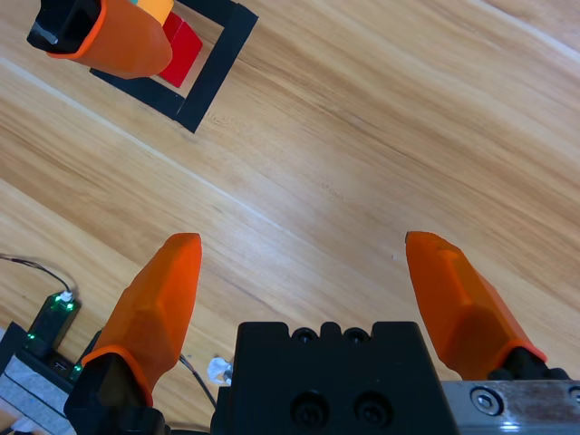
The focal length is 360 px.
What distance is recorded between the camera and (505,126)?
261 millimetres

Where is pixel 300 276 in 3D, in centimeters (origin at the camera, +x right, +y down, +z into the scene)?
(0.9, 4.2, 28.8)

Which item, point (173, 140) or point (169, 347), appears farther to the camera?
point (173, 140)

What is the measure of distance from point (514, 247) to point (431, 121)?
11.5 centimetres

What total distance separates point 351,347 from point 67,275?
0.310 metres

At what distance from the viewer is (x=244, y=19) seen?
272 mm

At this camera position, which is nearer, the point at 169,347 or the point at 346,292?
the point at 169,347

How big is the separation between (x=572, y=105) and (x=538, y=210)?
0.258 feet

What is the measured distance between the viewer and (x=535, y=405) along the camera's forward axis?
0.238 feet

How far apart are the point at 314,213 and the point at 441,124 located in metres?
0.116

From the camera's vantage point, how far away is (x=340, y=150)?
0.901ft

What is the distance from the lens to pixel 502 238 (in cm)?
26.9

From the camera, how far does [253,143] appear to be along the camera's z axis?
0.921 feet

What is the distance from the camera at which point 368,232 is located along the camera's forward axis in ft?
0.914

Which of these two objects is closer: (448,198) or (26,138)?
(448,198)

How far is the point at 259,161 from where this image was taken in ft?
0.923

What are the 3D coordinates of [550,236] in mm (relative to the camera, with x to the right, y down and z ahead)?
(197, 9, 266)
